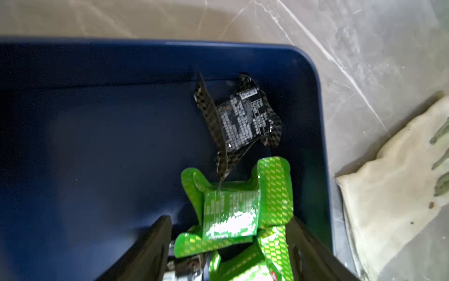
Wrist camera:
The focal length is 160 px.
**You're looking through the wrist camera. How would you move to aim straight at the black packet seen at <244, 120> (inches)? Answer in a sentence.**
Go 0.5 in right and 1.9 in up.

**From the jaws, how far left or right is the green packet seen at <262, 262> (inches)? Tell me briefly.**
Close to 1.0 in right.

**The green packet seen at <262, 262> - up or down from the tool axis in the wrist image? Answer in a sentence.**
I'd say down.

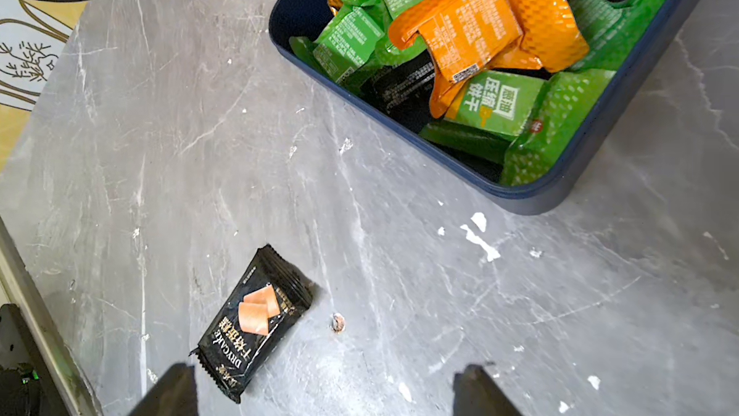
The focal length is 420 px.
**You're looking through the wrist camera. How would you move to aim straight at the green packet seen at <570, 96> (inches)? Answer in a sentence.**
Go 4.7 in right and 0.8 in up.

**From the jaws, how far left or right is the black packet seen at <232, 351> (inches)? Tell me briefly.**
Close to 2.2 in left.

